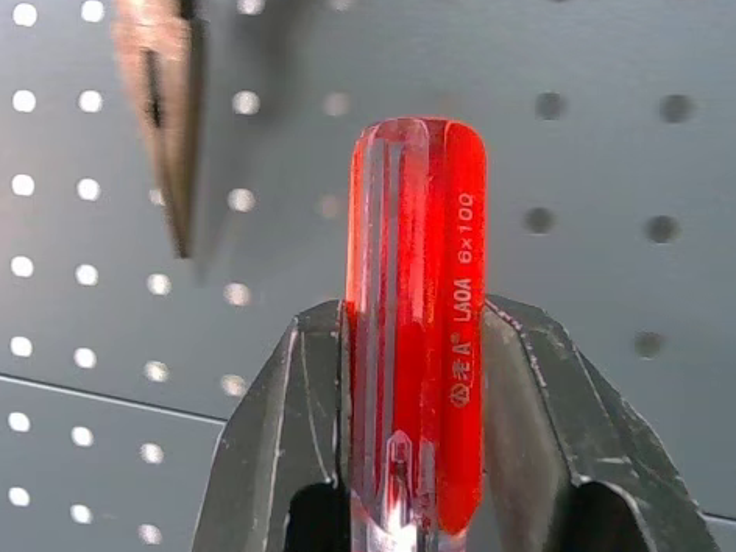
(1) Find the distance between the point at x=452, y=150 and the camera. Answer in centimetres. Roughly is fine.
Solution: 10 centimetres
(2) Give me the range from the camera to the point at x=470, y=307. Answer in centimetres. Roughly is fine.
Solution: 10 centimetres
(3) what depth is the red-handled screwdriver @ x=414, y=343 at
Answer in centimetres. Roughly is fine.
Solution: 10 centimetres
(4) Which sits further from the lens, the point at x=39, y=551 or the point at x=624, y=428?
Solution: the point at x=39, y=551
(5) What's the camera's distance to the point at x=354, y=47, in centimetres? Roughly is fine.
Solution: 15 centimetres
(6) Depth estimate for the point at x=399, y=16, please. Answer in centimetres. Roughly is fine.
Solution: 15 centimetres
